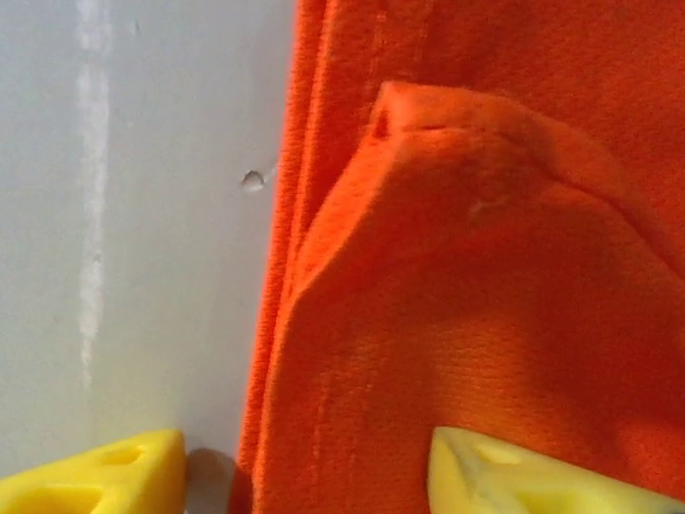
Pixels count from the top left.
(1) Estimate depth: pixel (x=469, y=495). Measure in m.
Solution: Its depth is about 0.074 meters.
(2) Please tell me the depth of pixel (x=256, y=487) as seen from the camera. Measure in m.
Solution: Roughly 0.082 meters.
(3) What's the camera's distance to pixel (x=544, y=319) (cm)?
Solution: 8.4 centimeters, roughly.
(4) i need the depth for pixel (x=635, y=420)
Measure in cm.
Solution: The camera is 8.8 centimeters from pixel (x=635, y=420).
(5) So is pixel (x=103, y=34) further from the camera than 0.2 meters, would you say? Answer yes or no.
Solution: no
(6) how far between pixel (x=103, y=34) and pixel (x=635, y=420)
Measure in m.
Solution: That's roughly 0.101 meters.
